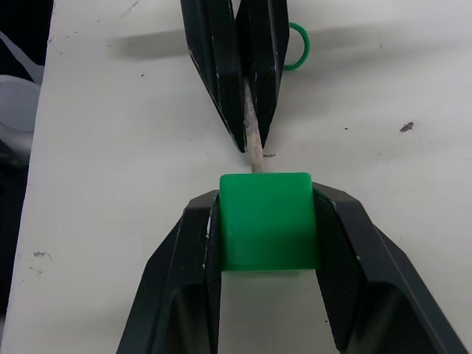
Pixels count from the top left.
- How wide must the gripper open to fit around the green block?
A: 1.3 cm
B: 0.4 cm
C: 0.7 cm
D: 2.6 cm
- D
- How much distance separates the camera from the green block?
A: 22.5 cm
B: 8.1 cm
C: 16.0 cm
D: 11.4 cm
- B
